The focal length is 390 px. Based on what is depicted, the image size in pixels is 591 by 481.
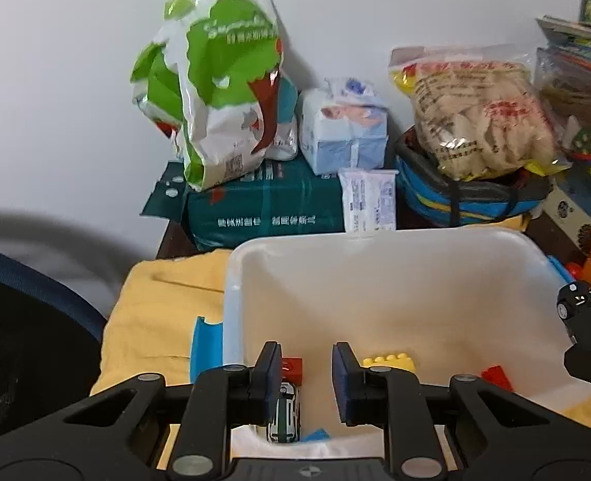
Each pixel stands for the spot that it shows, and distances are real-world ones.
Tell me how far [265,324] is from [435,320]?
0.595 feet

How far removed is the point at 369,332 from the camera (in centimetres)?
38.1

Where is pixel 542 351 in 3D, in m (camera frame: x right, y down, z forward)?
(0.224, 0.098, 0.289)

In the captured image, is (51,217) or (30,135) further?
(51,217)

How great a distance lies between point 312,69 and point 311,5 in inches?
4.48

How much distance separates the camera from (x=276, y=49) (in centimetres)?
48.9

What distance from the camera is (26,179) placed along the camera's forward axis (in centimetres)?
67.3

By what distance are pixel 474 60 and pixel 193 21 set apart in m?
0.469

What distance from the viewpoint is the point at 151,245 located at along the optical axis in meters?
0.803

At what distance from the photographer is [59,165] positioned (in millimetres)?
671

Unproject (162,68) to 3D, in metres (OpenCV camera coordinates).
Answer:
(-0.180, -0.233, 0.465)

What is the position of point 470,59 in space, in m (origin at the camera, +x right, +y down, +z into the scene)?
(0.306, -0.325, 0.582)

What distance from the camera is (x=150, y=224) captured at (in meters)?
0.773

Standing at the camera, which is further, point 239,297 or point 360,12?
point 360,12

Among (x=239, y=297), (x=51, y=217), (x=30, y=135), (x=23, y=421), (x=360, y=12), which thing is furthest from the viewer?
(x=51, y=217)

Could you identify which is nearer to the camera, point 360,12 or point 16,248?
point 360,12

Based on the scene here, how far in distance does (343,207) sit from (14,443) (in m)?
0.475

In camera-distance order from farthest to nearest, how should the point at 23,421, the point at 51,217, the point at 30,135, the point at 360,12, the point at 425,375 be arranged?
the point at 51,217
the point at 30,135
the point at 360,12
the point at 23,421
the point at 425,375

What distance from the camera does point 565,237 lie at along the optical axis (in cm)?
60.8

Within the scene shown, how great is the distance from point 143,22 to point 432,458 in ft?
2.251

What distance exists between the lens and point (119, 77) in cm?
58.9

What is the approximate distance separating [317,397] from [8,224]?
0.817 meters

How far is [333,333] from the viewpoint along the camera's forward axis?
373 millimetres
